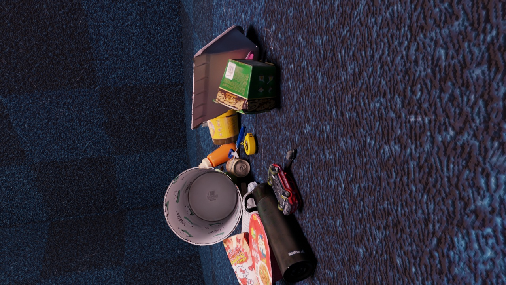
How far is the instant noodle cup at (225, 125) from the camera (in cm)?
123.0
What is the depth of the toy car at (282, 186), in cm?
79.0
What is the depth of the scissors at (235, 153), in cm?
114.6
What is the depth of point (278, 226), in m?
0.773
